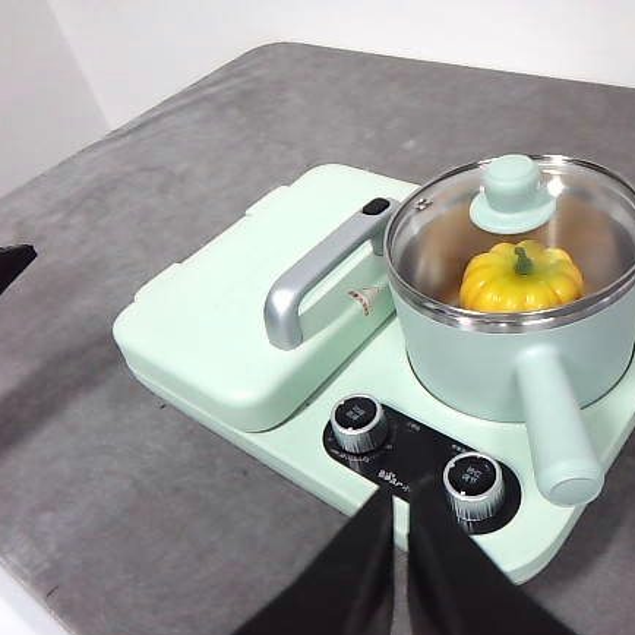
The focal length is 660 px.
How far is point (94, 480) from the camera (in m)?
0.499
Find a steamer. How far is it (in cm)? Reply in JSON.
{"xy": [504, 359], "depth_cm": 36.2}
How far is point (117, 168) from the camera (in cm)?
85.3
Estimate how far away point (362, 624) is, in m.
0.084
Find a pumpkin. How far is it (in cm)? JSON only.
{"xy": [521, 280], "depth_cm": 41.7}
